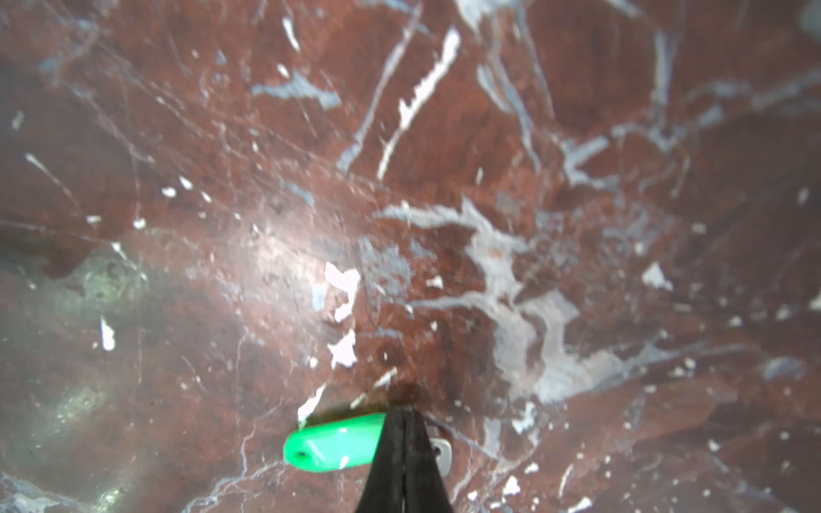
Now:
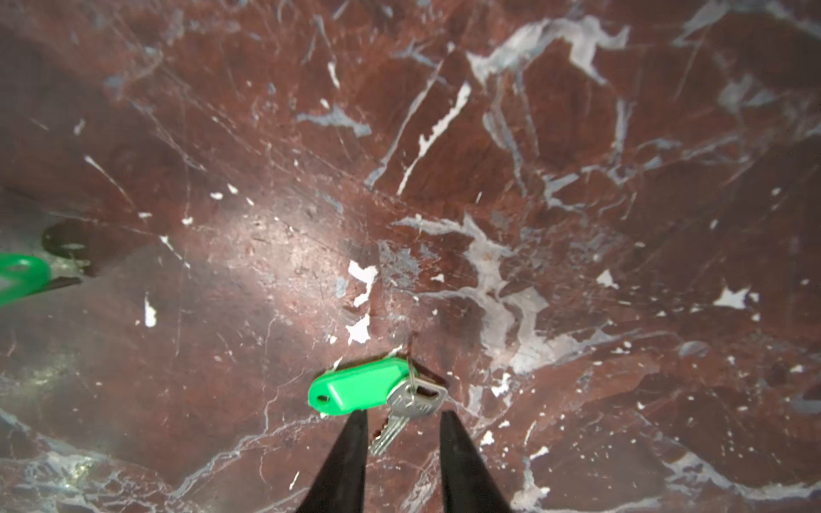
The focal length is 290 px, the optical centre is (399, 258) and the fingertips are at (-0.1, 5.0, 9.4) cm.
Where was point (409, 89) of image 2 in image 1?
[383, 43]
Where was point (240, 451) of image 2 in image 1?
[217, 496]
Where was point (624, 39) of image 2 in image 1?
out of view
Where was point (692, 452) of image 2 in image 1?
[791, 508]
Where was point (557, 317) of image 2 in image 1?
[592, 329]
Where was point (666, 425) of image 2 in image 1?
[752, 472]
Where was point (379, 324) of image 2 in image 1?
[366, 342]
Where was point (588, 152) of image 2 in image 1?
[619, 107]
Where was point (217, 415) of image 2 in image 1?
[188, 453]
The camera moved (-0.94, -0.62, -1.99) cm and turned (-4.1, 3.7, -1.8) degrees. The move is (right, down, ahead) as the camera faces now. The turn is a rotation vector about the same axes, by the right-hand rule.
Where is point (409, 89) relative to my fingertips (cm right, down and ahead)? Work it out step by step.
In image 1: (383, 43)
Lens distortion: small
Corrected for the turn = (383, 43) rotated by (4.1, -3.7, 1.8) degrees = (370, 7)
Parallax in y = 7 − 89 = -82 px
Pixels from centre = 7 − 258 = -251 px
Depth = (focal length × move down − pixels from centre × move ahead) / parallax = (290 × (-0.62) − (-251) × (-1.99)) / (-82) = (-179.8 − 499.49) / (-82) = -679.29 / (-82) = 8.3 cm
Right of the camera ≈ 0.3 cm
Down from the camera ≈ -4.5 cm
Offset = (right, down, depth) − fingertips = (0.3, -4.5, 8.3) − (-0.1, 5.0, 9.4) = (0.4, -9.5, -1.1) cm
If I closed now, would that point be between the fingertips? no
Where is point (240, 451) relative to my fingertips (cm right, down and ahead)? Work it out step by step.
In image 1: (217, 496)
Lens distortion: small
Corrected for the turn = (217, 496) rotated by (4.1, -3.7, 1.8) degrees = (194, 466)
Parallax in x = 194 − 240 = -46 px
Pixels from centre = 194 − 399 = -205 px
Depth = (focal length × move right − pixels from centre × move ahead) / parallax = (290 × (-0.94) − (-205) × (-1.99)) / (-46) = (-272.6 − 407.95) / (-46) = -680.55 / (-46) = 14.8 cm
Right of the camera ≈ -8.2 cm
Down from the camera ≈ 9.2 cm
Offset = (right, down, depth) − fingertips = (-8.2, 9.2, 14.8) − (-0.1, 5.0, 9.4) = (-8.1, 4.2, 5.4) cm
If I closed now, would that point be between the fingertips? no
